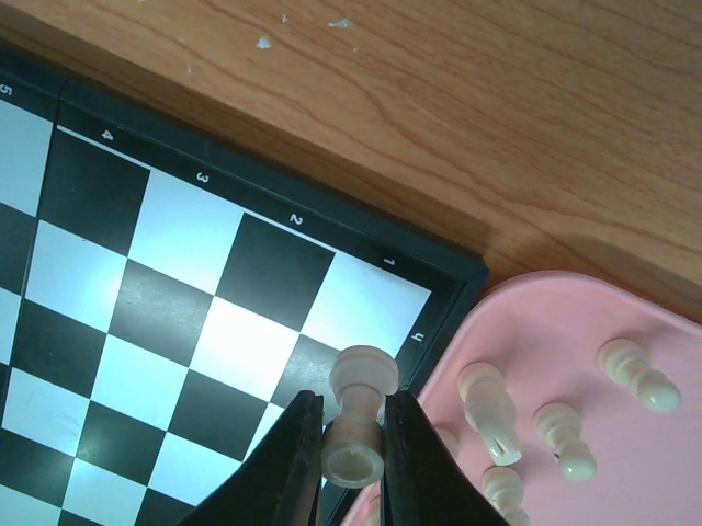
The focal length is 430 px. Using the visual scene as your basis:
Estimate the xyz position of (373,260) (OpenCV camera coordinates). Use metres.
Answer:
(0.007, -0.001, 0.136)

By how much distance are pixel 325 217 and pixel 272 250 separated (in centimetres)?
2.1

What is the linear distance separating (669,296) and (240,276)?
147mm

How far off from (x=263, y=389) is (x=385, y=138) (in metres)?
0.10

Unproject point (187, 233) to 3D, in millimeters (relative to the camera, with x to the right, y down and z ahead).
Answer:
(-53, -9, 139)

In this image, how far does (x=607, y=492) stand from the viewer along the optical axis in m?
0.17

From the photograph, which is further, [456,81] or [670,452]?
[670,452]

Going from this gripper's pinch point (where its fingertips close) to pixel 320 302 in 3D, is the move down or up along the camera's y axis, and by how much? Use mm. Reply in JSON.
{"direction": "up", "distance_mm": 20}

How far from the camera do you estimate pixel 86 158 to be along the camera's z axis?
13.4 centimetres

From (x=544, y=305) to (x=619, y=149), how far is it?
5.5cm

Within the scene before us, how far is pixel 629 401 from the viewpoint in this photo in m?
0.16

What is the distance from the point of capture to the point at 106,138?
13.1 centimetres

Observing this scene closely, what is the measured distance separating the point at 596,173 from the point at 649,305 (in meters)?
0.04

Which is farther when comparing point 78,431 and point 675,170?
point 78,431

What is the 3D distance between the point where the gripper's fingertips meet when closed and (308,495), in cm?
2.5

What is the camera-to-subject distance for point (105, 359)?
0.16 m

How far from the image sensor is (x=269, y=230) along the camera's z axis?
0.446ft

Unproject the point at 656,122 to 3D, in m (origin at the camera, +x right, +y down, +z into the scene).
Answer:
(0.093, -0.043, 0.130)

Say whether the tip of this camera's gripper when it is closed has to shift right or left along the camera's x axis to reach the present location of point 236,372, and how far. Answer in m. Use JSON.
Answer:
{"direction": "left", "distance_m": 0.042}

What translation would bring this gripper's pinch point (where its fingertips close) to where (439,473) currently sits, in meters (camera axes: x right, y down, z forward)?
(0.011, -0.005, -0.036)

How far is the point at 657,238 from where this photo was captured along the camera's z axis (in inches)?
5.56

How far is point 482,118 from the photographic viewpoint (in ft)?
0.44

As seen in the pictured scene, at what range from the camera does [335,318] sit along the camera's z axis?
14.4cm

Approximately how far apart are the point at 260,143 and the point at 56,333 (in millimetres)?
103

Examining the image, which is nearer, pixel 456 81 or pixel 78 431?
pixel 456 81
